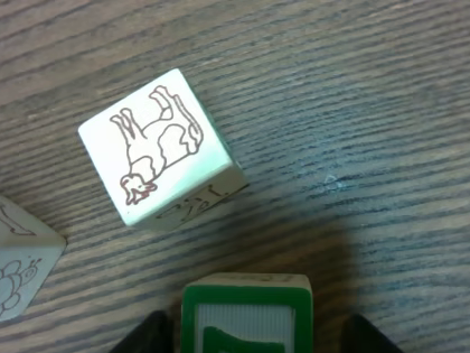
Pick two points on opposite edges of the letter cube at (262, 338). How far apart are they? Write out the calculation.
Real span ≈ 2.7 cm
Opposite edges: (181, 338), (311, 338)
Span in the image = 311 − 181 = 130 px
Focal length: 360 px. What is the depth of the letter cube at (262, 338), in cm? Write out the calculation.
Distance = focal length × real span ÷ span in the image = 360 × 2.7 ÷ 130 = 7.5 cm
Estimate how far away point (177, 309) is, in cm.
11.2
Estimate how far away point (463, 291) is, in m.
0.106
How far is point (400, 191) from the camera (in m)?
0.110
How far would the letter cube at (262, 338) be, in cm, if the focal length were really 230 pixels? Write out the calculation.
Distance = focal length × real span ÷ span in the image = 230 × 2.7 ÷ 130 = 4.8 cm
